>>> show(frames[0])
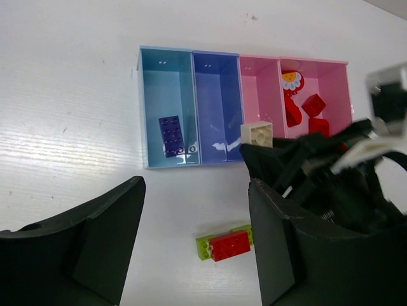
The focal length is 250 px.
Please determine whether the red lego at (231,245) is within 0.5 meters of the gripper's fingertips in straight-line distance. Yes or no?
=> Yes.
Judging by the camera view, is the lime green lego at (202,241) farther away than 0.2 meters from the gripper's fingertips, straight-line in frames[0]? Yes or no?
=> Yes.
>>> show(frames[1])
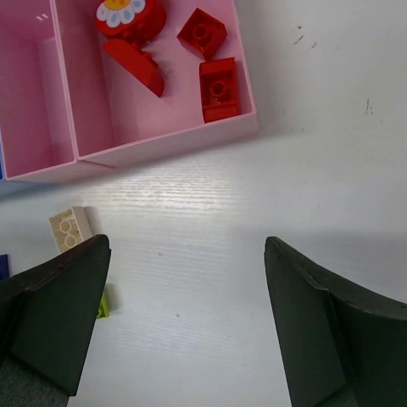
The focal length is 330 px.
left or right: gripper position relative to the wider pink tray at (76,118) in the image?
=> right
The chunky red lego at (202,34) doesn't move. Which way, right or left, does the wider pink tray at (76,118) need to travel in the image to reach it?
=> right
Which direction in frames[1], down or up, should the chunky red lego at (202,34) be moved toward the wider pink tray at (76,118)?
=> down
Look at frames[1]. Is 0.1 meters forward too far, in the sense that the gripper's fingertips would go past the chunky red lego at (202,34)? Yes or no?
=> No.
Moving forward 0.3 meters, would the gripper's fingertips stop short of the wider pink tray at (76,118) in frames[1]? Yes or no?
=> No.
